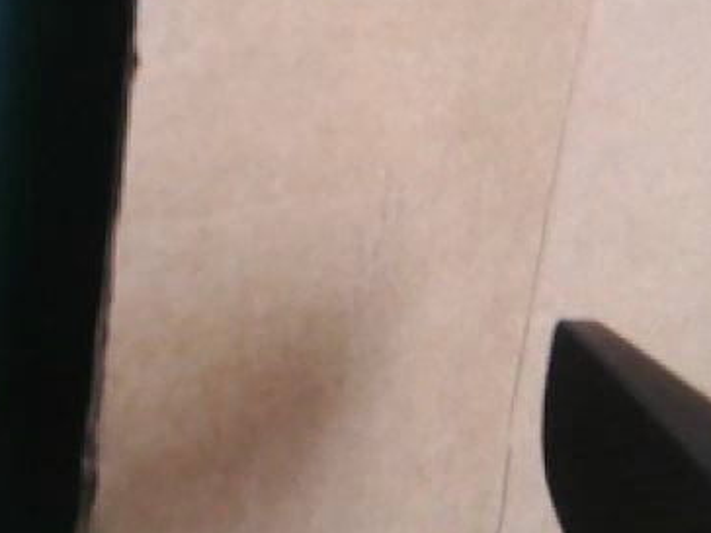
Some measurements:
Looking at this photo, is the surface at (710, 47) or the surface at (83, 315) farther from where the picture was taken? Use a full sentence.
Of the surface at (710, 47) and the surface at (83, 315), the camera is farther from the surface at (710, 47).
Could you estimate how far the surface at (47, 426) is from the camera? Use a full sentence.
The picture puts the surface at (47, 426) at a depth of 13.2 cm.
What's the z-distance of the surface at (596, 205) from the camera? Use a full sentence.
The estimated depth of the surface at (596, 205) from the camera is 18.6 cm.
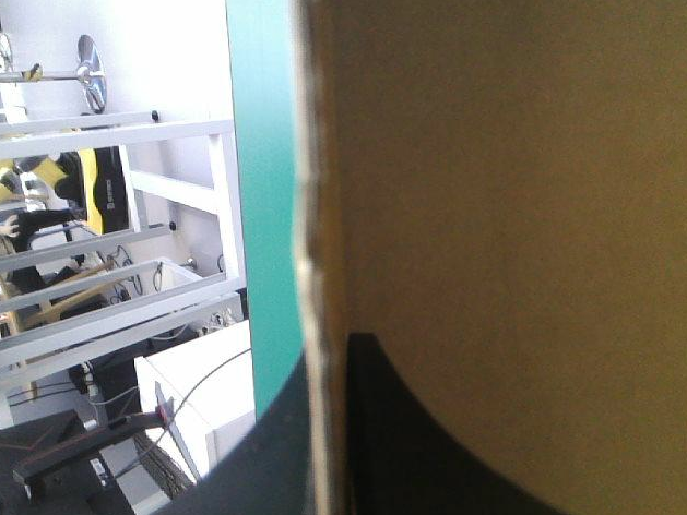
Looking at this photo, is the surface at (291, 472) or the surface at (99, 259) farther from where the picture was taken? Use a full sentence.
Of the surface at (291, 472) and the surface at (99, 259), the camera is farther from the surface at (99, 259).
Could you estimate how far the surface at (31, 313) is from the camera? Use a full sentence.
The picture puts the surface at (31, 313) at a depth of 265.0 cm.
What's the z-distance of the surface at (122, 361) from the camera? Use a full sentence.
The estimated depth of the surface at (122, 361) from the camera is 203.4 cm.
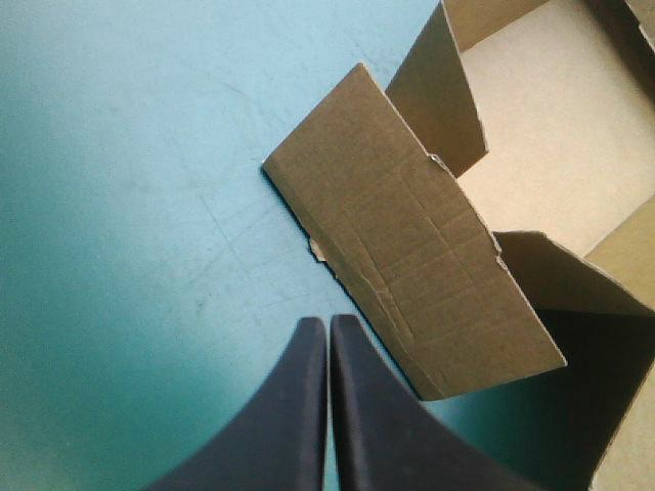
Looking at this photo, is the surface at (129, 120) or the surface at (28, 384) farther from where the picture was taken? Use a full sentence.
Of the surface at (129, 120) and the surface at (28, 384), the camera is farther from the surface at (129, 120).
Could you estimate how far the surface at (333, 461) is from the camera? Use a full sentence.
The picture puts the surface at (333, 461) at a depth of 29.1 cm.
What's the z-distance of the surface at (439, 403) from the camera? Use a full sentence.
The estimated depth of the surface at (439, 403) from the camera is 31.5 cm.
